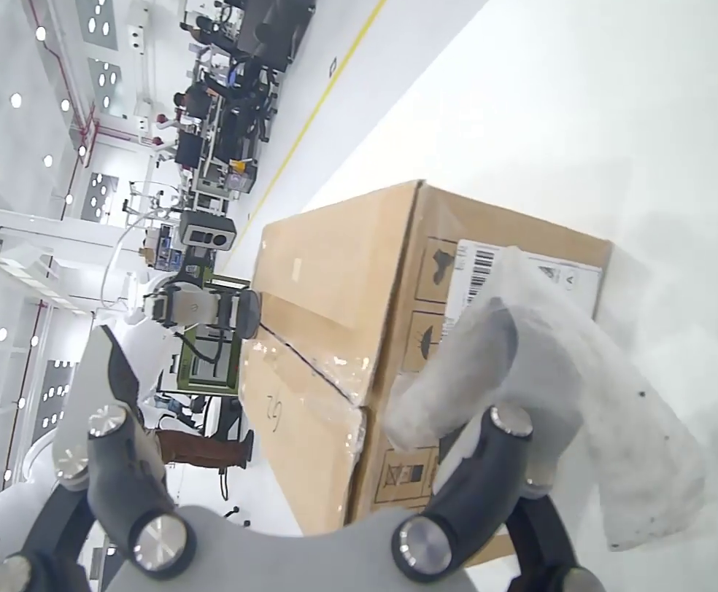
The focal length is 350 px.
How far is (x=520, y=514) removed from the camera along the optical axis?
0.079 m

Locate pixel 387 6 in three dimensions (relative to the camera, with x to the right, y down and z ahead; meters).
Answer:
(0.187, -1.832, 2.170)

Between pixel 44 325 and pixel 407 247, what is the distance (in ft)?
24.951

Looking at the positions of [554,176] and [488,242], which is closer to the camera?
[488,242]

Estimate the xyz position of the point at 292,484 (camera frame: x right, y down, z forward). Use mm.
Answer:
(-50, 142, 251)

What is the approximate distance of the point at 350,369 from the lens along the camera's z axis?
0.198 metres

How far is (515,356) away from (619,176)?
0.762 feet

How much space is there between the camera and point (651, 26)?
0.232 meters

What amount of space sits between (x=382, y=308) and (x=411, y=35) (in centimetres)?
224.8

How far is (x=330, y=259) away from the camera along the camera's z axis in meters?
0.238

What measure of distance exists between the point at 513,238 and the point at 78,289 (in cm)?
720.4

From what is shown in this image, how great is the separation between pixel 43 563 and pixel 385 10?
286.1cm

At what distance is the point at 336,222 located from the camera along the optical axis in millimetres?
238

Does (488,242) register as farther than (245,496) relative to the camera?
No

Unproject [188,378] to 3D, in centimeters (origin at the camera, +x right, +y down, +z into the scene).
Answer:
(-88.4, 42.8, 167.0)

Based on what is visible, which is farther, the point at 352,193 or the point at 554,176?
the point at 352,193

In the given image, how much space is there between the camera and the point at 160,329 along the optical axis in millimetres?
457

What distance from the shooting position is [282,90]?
429.6 cm

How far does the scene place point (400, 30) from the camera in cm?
200.4

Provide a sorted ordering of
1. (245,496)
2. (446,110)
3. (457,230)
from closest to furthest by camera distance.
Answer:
(457,230) → (446,110) → (245,496)

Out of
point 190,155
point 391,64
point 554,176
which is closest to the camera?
point 554,176

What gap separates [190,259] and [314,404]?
0.303 meters

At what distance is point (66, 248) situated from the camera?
14.561 ft
